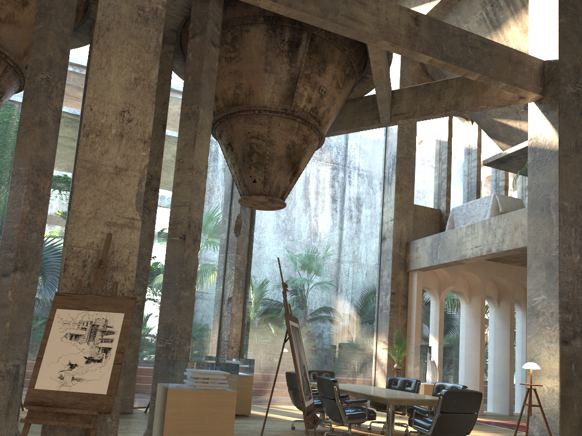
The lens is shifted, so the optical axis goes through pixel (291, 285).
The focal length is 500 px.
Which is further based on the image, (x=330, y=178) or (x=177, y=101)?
(x=330, y=178)

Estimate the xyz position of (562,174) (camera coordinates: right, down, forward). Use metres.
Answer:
(4.29, -1.77, 7.90)

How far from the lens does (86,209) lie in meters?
4.58

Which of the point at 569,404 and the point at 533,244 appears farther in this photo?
the point at 533,244

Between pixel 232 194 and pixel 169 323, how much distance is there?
546 centimetres

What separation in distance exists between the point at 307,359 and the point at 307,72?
40.5 metres

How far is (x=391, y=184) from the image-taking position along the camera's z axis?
40.7ft

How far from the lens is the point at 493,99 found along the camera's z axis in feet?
28.5

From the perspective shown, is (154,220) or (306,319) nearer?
(154,220)

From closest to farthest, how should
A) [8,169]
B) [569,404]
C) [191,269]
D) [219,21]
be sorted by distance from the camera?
[191,269]
[219,21]
[569,404]
[8,169]

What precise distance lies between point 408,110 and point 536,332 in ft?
15.2

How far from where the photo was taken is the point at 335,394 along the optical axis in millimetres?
6365

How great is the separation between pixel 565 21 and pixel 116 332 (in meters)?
8.74

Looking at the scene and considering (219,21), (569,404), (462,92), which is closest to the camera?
(219,21)

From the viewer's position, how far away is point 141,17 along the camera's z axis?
4951mm

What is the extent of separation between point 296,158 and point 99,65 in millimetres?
3961

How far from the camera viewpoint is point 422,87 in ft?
30.7

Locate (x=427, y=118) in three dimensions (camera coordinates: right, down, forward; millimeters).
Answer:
(2552, -3125, 9363)

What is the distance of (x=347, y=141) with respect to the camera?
56013 mm

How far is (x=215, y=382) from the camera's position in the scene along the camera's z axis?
95.4 ft

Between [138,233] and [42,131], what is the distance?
2274 mm

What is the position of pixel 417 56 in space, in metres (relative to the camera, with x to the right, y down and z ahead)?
(1.89, -3.43, 7.47)

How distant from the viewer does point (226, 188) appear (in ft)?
134
